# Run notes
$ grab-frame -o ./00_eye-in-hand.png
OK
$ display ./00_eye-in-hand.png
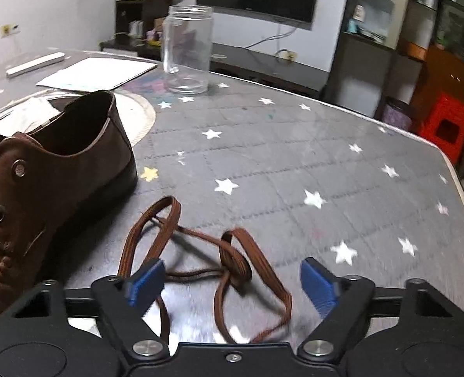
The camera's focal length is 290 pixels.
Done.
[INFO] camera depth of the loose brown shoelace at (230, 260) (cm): 18.7
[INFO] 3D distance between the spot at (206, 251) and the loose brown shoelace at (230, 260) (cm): 3.0
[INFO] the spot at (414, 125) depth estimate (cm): 171.4
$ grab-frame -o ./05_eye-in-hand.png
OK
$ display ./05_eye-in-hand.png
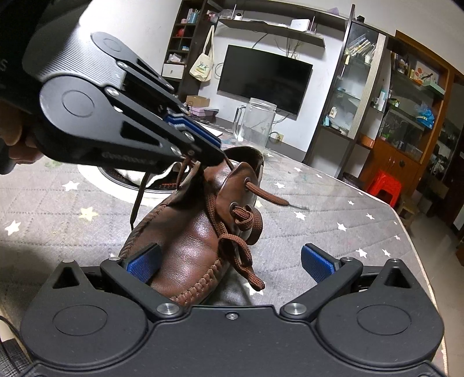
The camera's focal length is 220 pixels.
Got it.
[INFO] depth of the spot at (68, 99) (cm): 6.7
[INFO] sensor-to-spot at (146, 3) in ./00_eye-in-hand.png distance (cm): 205.1
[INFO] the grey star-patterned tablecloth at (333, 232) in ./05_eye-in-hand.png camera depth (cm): 32.4
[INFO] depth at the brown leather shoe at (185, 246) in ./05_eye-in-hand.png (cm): 15.5
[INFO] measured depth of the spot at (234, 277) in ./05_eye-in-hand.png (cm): 20.1
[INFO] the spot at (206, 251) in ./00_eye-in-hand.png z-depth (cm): 21.1
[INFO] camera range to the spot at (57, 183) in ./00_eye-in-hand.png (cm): 17.0
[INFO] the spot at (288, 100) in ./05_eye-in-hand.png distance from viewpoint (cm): 215.2
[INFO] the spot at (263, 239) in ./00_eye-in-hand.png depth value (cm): 22.6
